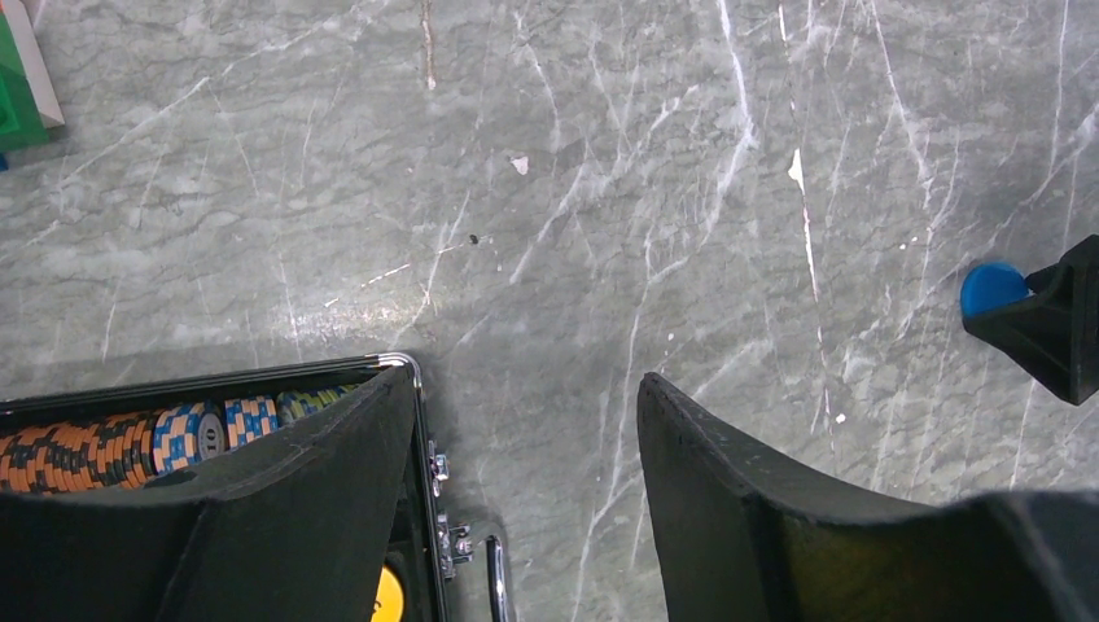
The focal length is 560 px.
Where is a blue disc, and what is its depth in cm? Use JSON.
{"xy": [994, 288], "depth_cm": 37.3}
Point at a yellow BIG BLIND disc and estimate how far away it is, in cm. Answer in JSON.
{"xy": [390, 595], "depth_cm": 29.7}
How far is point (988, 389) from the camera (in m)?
0.379
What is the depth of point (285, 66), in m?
0.305
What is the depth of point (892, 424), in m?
0.366
